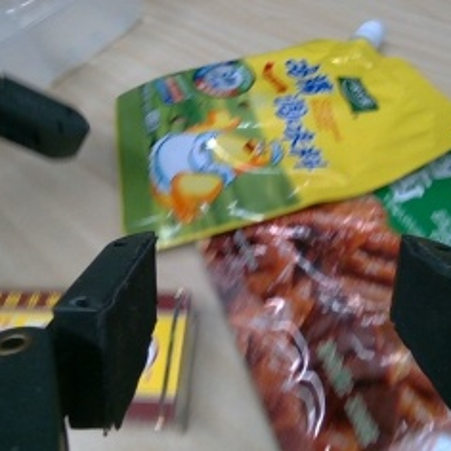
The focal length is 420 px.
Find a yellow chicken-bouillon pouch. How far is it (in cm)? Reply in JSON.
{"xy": [260, 136], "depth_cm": 24.7}
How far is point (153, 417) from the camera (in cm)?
16.7
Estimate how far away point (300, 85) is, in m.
0.268
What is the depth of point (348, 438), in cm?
16.9
